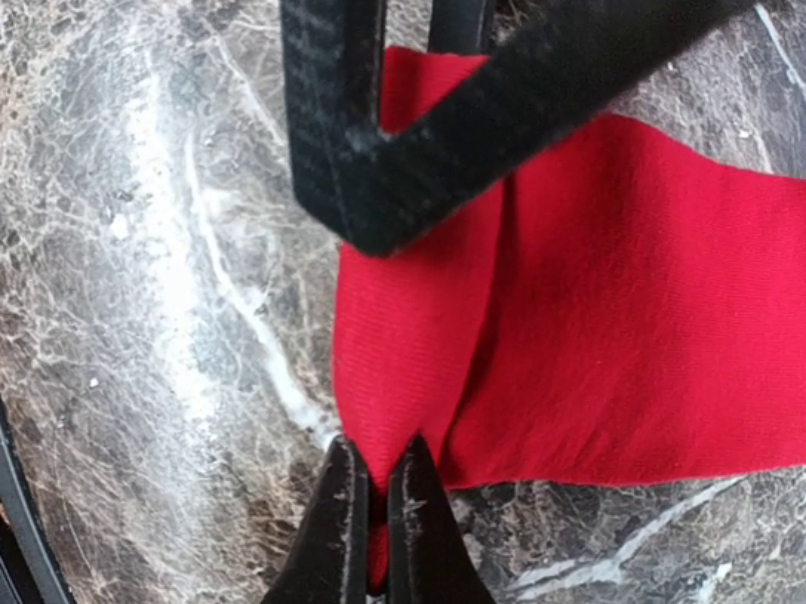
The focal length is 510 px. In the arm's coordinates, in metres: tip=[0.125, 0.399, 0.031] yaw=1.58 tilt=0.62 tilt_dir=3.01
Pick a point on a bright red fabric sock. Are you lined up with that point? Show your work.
Bright red fabric sock: pixel (637, 314)
Going straight down, the gripper lands at: (367, 429)
Error right in the image ≈ 0.058 m
Error up in the image ≈ 0.023 m
Image right, in the arm's axes = (cos(yaw), sin(yaw)) = (cos(1.58), sin(1.58)) = (-0.009, 1.000)
Image up, in the arm's axes = (-sin(yaw), cos(yaw)) = (-1.000, -0.009)
Move = error right · image right + error up · image up = 0.058 · (-0.009, 1.000) + 0.023 · (-1.000, -0.009) = (-0.024, 0.058) m
New position = tip + move = (0.125, 0.399) + (-0.024, 0.058) = (0.101, 0.457) m
Length of the move = √((-0.024)² + 0.058²) = 0.063 m
Lined up (within 0.02 m)? 0.063 ≥ 0.02, so no
